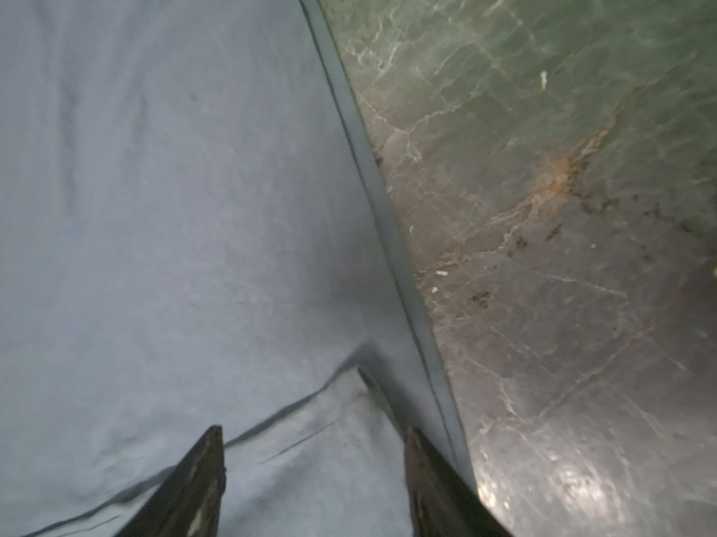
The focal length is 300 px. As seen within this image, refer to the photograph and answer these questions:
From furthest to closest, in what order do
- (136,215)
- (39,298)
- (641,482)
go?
1. (39,298)
2. (136,215)
3. (641,482)

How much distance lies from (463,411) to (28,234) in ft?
1.029

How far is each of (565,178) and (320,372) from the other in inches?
4.94

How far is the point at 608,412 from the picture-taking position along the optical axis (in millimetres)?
122

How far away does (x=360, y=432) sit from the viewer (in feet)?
0.460

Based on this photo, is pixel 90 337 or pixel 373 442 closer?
pixel 373 442

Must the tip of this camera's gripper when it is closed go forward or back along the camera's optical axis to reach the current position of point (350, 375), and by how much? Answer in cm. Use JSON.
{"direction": "forward", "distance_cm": 4.9}

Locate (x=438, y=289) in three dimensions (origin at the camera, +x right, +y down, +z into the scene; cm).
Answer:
(3.3, 0.8, 13.5)

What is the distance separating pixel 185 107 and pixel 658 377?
0.796 ft

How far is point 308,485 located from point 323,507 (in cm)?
1.1

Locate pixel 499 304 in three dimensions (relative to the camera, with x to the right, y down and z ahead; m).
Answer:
(0.055, 0.014, 0.130)

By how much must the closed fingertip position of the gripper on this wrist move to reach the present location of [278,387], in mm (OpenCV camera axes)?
(-27, 6, 56)

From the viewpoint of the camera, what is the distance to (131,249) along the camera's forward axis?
17.2cm

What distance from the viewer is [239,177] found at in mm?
156

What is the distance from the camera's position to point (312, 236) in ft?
0.483

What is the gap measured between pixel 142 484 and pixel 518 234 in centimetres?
24.1

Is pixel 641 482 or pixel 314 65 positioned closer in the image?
pixel 641 482

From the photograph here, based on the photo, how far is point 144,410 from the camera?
168 millimetres

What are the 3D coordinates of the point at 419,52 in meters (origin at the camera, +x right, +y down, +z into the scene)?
(0.025, -0.089, 0.138)

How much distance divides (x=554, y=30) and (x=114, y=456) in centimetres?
30.7

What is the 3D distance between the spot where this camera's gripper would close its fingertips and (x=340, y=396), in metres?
0.050

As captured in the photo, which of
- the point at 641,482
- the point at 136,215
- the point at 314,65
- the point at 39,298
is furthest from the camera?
the point at 39,298

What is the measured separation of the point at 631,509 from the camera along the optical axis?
120 millimetres

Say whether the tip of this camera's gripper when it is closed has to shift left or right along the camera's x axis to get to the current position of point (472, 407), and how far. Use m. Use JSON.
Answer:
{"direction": "right", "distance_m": 0.060}

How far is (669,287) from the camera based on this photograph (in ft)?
0.390

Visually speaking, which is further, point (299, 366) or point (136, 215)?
point (136, 215)

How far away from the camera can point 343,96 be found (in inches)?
5.71
